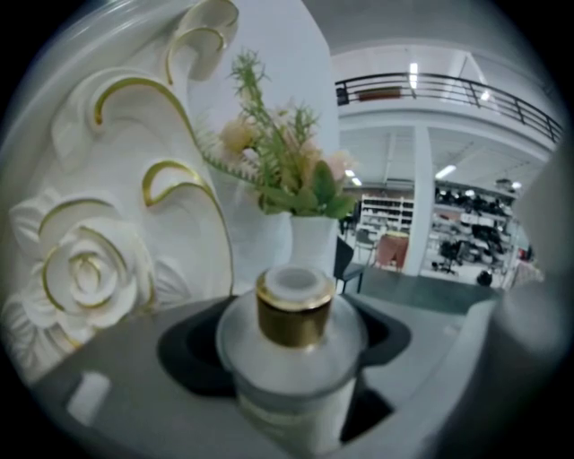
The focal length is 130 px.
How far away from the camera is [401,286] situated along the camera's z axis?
1.355 meters

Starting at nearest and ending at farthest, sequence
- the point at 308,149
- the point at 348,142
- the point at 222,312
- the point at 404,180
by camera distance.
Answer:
1. the point at 222,312
2. the point at 308,149
3. the point at 348,142
4. the point at 404,180

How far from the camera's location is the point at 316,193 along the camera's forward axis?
0.124m

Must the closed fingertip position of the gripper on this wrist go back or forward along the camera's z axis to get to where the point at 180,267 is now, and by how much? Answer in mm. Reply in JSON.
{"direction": "back", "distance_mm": 44}

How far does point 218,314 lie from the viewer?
74 mm

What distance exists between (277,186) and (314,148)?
0.048 meters

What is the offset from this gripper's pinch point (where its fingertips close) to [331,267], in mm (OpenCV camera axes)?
(182, 104, 448)

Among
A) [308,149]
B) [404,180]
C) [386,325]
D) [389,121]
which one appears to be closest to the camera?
[386,325]

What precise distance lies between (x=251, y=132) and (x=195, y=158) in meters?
0.049

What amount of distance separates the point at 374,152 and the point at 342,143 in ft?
2.372

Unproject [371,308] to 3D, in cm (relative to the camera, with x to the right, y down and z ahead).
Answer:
(5.5, 5.0, 7.2)

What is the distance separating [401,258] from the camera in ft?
5.314

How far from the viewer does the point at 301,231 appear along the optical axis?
149 millimetres

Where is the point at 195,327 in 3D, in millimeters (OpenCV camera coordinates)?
(-52, 54, 58)

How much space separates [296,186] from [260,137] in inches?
2.00

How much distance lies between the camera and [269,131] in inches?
3.45

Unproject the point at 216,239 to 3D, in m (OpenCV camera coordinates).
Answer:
(-0.045, 0.005, 0.080)

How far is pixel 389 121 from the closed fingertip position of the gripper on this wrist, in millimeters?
2281

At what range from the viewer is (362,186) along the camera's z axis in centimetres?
360.0

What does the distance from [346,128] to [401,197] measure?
2825mm

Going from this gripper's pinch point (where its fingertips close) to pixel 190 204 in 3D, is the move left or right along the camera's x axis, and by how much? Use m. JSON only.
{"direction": "left", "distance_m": 0.061}

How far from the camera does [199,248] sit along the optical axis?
0.074 meters

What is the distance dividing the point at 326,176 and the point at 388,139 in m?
2.617

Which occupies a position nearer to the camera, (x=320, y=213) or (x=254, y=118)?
(x=254, y=118)

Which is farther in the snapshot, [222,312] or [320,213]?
[320,213]

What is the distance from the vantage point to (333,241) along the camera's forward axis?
0.527 m

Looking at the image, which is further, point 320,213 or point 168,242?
point 320,213
